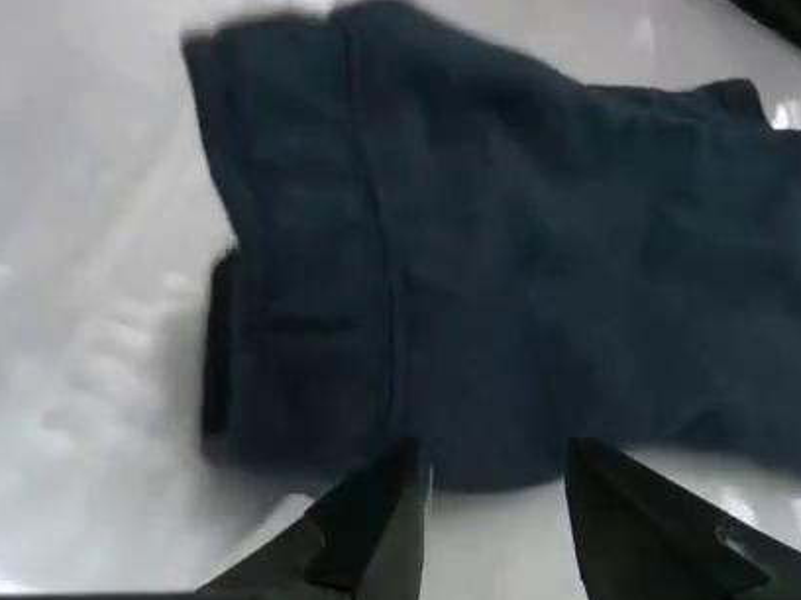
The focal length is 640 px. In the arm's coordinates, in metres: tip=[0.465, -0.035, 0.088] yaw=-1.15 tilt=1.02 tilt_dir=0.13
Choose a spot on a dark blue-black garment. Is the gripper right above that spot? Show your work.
Dark blue-black garment: at (536, 242)
Going straight down, the gripper lands at: (352, 578)
Gap right in the image ≈ 0.054 m
Gap up in the image ≈ 0.124 m
Image right, in the arm's axes = (cos(yaw), sin(yaw)) = (cos(-1.15), sin(-1.15)) = (0.408, -0.913)
Image up, in the arm's axes = (-sin(yaw), cos(yaw)) = (0.913, 0.408)
Move = gap right * image right + gap up * image up = 0.054 * (0.408, -0.913) + 0.124 * (0.913, 0.408) = (0.135, 0.001) m
New position = tip + move = (0.465, -0.035) + (0.135, 0.001) = (0.600, -0.034) m
Distance to move = sqrt(0.135^2 + 0.001^2) = 0.135 m
Lined up (within 0.02 m)? 0.135 >= 0.02, so no
